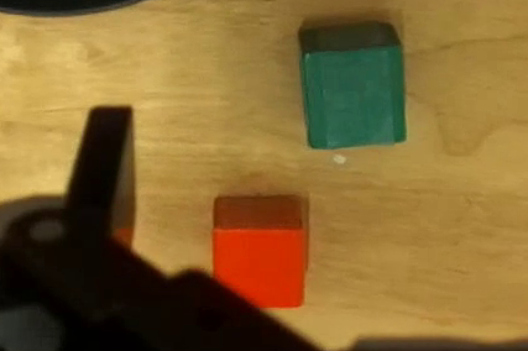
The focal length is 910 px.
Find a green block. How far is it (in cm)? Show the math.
Position in the image: (354, 83)
Endpoints: (348, 25), (358, 145)
Span in the image = sqrt((358 - 348)^2 + (145 - 25)^2) = 120 px
Physical span: about 4.6 cm
Depth = focal length * physical span / span in the image = 910 * 4.6 / 120 = 34.9 cm
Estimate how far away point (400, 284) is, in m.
0.399
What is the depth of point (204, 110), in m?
0.373
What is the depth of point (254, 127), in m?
0.375
